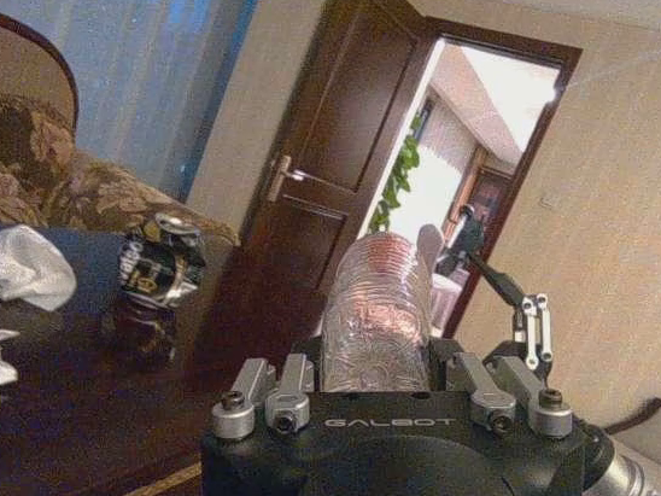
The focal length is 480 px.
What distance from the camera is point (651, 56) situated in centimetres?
229.8

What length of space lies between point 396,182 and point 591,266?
1.701m

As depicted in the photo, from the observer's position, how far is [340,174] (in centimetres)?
271.1

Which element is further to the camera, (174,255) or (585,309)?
(585,309)

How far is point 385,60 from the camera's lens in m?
2.618

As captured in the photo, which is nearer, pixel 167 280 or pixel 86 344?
pixel 86 344

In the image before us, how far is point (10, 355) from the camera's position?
386 millimetres

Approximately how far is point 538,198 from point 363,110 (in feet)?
3.534

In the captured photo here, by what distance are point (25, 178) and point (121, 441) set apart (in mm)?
1488

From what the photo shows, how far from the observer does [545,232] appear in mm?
2513

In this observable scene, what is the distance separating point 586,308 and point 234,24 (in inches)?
107.46

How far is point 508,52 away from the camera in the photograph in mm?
2620

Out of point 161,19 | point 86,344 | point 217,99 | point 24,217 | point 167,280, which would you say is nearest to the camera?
point 86,344

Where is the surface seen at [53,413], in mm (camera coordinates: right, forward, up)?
(-196, 344, -117)

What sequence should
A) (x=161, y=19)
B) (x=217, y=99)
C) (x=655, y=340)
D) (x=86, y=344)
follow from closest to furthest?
(x=86, y=344)
(x=655, y=340)
(x=161, y=19)
(x=217, y=99)

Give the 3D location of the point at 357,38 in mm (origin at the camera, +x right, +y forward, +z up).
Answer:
(142, 2434, 1087)

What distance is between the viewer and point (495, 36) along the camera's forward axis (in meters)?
2.617

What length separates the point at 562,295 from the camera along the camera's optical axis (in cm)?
246.9

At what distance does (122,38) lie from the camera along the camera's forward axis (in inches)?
101.27

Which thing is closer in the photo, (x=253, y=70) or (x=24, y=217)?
(x=24, y=217)

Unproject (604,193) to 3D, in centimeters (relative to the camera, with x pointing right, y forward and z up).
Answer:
(142.1, 238.4, 28.1)

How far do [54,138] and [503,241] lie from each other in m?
2.164

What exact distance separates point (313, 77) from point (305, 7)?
0.381 m
